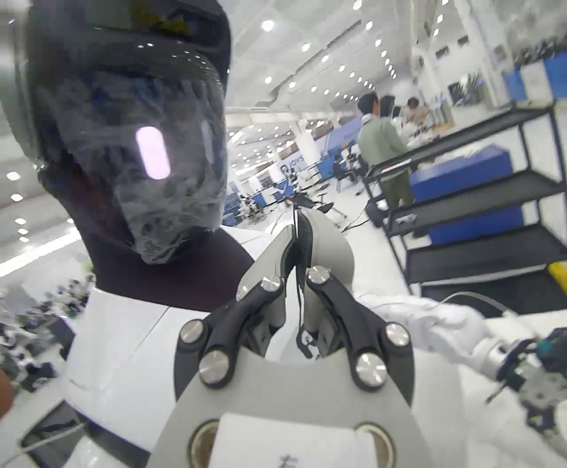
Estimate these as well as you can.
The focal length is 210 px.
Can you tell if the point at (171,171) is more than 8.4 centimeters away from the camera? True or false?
True.
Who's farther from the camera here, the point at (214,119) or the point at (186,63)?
point at (214,119)
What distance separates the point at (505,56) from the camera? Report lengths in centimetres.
397.4
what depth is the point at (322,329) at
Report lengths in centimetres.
8.5
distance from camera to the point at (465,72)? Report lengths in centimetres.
472.8
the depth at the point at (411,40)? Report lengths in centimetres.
501.9
